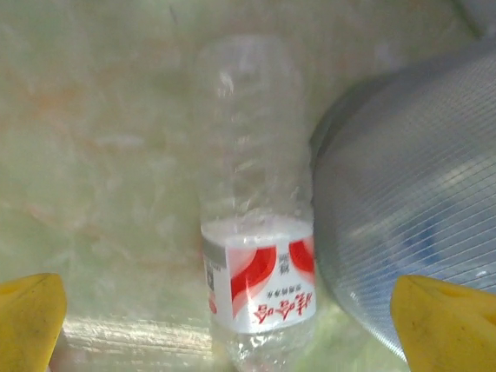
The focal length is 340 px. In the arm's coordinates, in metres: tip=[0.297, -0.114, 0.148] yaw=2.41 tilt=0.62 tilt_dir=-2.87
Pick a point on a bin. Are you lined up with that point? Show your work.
Bin: at (415, 207)
Where the gripper would land, going straight down: (154, 208)
Gap right in the image ≈ 0.107 m
Gap up in the image ≈ 0.010 m
Image right, in the arm's axes = (cos(yaw), sin(yaw)) = (cos(2.41), sin(2.41)) = (-0.744, 0.668)
Image up, in the arm's axes = (-sin(yaw), cos(yaw)) = (-0.668, -0.744)
Move = gap right × image right + gap up × image up = 0.107 × (-0.744, 0.668) + 0.010 × (-0.668, -0.744) = (-0.086, 0.064) m
Goal = tip + move = (0.297, -0.114) + (-0.086, 0.064) = (0.211, -0.050) m
Distance to move = √((-0.086)² + 0.064²) = 0.107 m
Lined up (within 0.02 m)? 0.107 ≥ 0.02, so no
